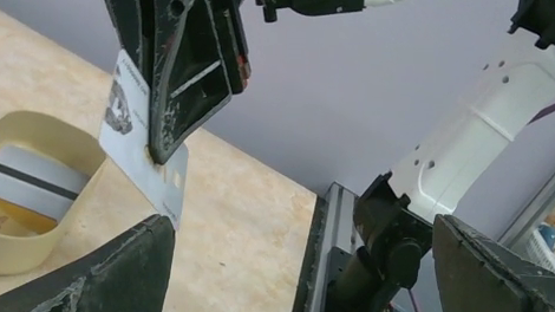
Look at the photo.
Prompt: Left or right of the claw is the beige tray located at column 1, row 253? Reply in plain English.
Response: That's left.

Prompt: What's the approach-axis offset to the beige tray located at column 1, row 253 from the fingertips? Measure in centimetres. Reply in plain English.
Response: That'd be 10.0 centimetres.

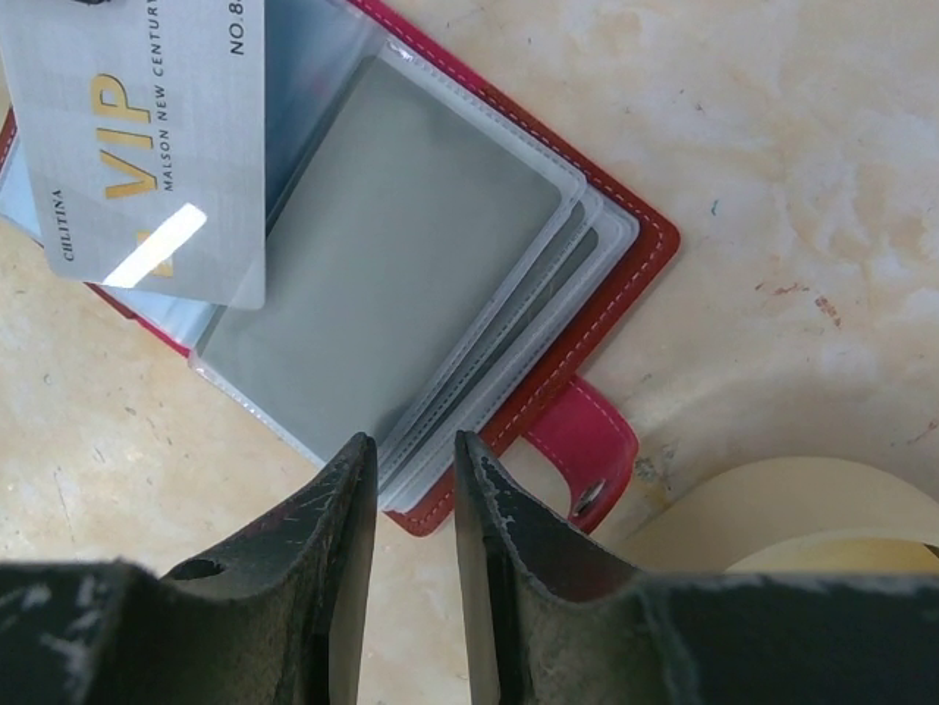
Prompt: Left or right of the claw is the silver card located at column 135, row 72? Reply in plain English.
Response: That's left.

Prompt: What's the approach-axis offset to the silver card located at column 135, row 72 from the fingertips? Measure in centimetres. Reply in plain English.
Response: That'd be 4.4 centimetres.

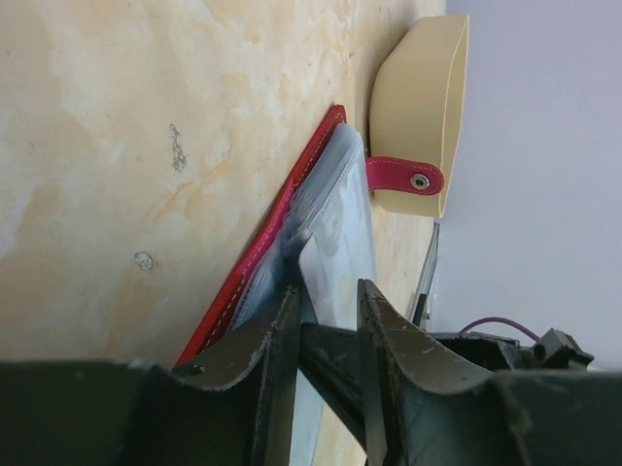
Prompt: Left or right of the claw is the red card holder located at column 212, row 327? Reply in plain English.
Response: That's left.

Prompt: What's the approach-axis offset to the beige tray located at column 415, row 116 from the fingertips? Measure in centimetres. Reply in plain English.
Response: That'd be 11.0 centimetres.

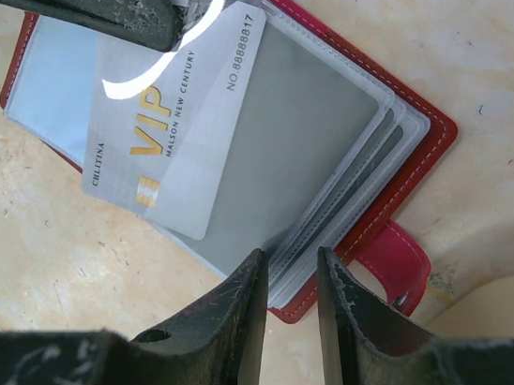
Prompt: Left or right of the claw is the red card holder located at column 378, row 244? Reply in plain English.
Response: That's right.

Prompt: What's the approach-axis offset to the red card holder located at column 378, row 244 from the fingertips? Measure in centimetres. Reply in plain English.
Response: That'd be 0.6 centimetres.

